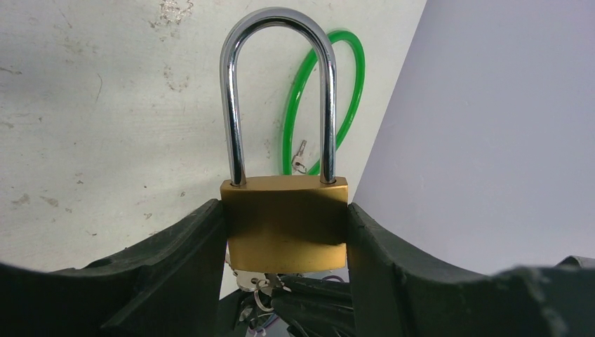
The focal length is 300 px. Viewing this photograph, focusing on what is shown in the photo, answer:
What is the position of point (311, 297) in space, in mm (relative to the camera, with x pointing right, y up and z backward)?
(10, -75, -183)

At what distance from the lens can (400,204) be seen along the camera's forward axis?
0.716 m

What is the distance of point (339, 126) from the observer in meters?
0.507

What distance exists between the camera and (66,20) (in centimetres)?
17.2

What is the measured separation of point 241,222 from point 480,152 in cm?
62.4

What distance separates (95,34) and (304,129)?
0.275 metres

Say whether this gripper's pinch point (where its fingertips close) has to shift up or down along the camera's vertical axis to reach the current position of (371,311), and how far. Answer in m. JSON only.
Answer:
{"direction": "down", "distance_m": 0.023}

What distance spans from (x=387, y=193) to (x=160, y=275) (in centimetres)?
70.5

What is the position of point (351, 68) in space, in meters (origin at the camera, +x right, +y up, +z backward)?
(0.084, 0.156, -0.456)

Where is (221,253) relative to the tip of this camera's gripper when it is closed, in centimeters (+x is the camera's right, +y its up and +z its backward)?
(-2.6, -1.7, 2.4)

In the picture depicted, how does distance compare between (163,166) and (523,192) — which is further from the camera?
(523,192)

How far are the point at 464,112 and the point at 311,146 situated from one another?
1.213ft

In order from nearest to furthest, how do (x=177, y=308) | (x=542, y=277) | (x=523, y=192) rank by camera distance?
(x=542, y=277) < (x=177, y=308) < (x=523, y=192)

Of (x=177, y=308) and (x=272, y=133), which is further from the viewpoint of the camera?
(x=272, y=133)

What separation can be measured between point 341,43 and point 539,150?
0.441 meters

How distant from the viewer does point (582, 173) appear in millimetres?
530

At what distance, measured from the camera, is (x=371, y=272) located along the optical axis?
0.285 ft

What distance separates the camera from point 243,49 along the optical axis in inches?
11.07

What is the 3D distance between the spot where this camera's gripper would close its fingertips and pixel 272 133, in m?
0.232

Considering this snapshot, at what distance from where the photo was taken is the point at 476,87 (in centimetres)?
60.3

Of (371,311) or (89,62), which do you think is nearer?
(371,311)

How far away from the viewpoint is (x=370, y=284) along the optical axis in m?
0.088

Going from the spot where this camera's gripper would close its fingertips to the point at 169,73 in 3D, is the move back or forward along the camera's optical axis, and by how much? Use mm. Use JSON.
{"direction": "forward", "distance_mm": 86}

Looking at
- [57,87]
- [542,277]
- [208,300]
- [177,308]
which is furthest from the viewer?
[57,87]

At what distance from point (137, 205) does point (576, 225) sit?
70.7cm

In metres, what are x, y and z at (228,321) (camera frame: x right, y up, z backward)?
(-0.107, -0.236, -0.479)

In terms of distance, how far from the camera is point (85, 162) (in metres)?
0.213
